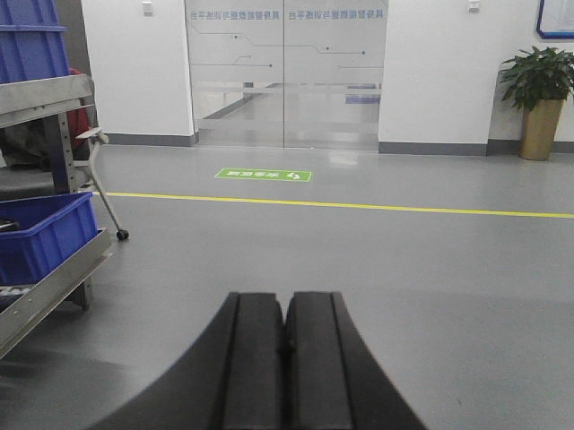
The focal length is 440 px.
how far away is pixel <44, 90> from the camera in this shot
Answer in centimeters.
125 cm.
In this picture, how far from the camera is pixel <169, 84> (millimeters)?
4141 mm.
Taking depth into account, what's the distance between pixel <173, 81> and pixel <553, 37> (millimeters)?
3293 mm.
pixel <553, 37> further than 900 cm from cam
No.
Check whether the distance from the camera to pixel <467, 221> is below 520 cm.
Yes.
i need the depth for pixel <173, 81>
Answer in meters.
4.13 m.
